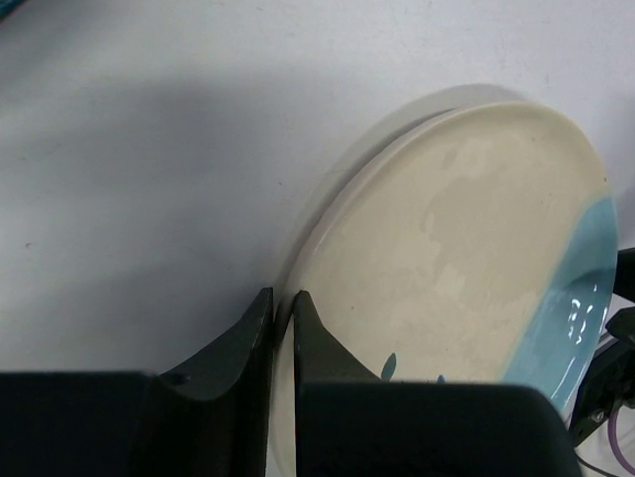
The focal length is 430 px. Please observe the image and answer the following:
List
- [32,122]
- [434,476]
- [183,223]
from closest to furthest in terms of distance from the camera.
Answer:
1. [434,476]
2. [32,122]
3. [183,223]

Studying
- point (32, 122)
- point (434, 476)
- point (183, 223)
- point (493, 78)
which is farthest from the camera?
point (493, 78)

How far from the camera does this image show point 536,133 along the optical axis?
0.188 metres

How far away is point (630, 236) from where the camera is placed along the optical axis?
310 millimetres

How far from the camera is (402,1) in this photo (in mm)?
147

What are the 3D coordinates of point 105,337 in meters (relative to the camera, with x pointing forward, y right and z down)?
(0.118, -0.060, 0.028)

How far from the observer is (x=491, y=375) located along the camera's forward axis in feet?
0.745

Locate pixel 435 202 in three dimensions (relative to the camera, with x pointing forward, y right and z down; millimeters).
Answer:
(170, 46, -14)

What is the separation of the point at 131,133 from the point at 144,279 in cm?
4.0

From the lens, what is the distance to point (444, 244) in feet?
0.589

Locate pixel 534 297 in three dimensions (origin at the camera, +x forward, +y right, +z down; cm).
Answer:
(22.6, 11.3, 3.1)

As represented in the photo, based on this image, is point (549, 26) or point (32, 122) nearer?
point (32, 122)

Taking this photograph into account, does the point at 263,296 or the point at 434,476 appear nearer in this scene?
the point at 434,476

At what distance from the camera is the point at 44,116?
0.318ft

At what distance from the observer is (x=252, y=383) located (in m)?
0.071

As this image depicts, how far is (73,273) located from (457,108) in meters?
0.150

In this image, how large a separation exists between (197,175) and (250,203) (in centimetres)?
1.9

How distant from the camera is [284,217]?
0.142 m

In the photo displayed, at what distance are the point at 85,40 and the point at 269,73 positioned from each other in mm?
49

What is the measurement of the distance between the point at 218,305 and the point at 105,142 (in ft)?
0.193

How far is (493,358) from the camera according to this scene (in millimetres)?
223

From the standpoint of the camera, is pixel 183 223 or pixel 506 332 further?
pixel 506 332

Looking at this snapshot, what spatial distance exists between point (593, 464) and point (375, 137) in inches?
16.39
